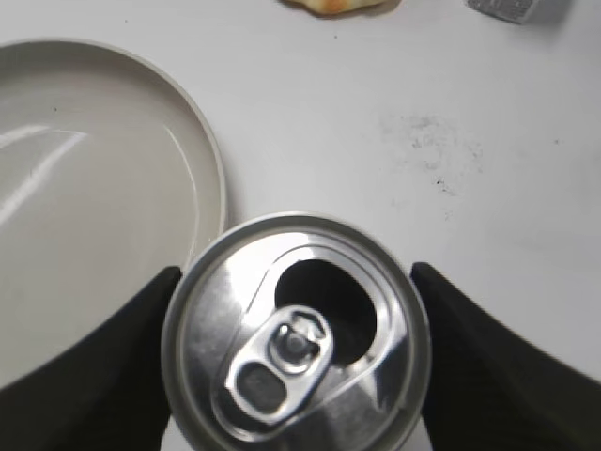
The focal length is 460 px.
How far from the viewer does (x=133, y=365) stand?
0.081 m

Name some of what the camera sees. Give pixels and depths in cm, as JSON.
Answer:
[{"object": "cola", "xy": [296, 344], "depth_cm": 8.6}, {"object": "plate", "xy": [202, 156], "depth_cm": 25.0}]

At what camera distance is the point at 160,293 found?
101mm

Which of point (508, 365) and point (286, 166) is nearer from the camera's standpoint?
point (508, 365)

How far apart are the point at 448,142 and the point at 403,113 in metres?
0.032

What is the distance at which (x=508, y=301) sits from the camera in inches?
9.52

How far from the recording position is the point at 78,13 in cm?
30.6

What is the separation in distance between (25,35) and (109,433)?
1.028 ft

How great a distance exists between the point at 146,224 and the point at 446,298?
189 millimetres

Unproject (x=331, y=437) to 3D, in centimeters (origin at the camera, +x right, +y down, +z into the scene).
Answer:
(0.5, 4.1, 8.3)

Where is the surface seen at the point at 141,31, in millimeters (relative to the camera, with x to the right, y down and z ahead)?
(-104, -114, 300)

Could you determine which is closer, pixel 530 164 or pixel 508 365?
pixel 508 365

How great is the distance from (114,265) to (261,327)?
0.183m

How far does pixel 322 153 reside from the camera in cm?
27.1

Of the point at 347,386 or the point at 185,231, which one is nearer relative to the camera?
the point at 347,386

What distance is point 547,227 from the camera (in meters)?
0.253

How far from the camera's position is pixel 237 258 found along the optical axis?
0.095m

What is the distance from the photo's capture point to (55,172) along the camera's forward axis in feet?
0.864
